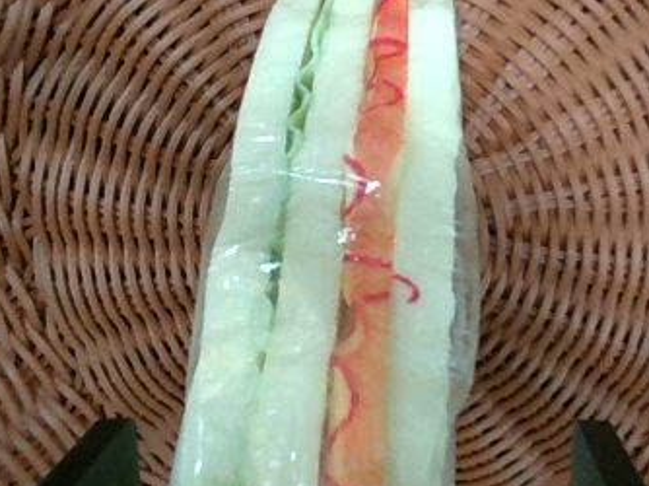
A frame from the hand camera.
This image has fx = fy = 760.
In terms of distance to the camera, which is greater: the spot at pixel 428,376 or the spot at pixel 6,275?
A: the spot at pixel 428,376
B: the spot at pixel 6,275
B

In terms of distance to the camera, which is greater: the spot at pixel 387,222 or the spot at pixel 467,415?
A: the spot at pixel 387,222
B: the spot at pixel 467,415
B

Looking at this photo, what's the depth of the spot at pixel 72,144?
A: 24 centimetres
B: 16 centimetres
A

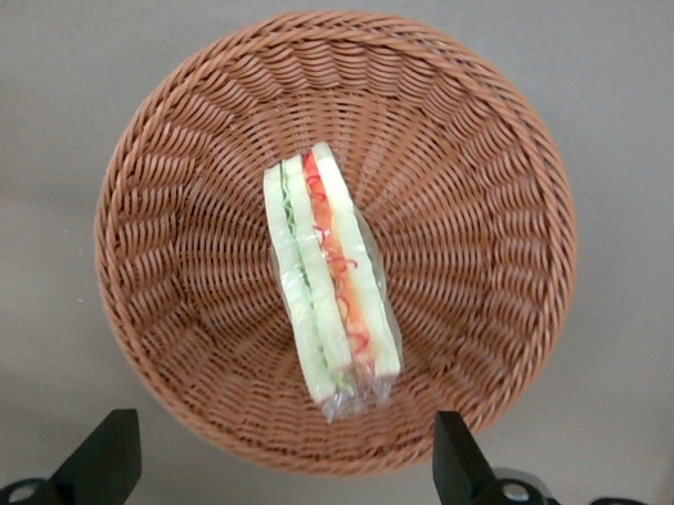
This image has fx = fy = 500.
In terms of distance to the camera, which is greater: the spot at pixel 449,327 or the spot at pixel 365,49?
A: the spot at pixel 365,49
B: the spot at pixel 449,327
B

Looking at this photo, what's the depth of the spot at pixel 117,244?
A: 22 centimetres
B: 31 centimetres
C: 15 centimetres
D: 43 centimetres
B

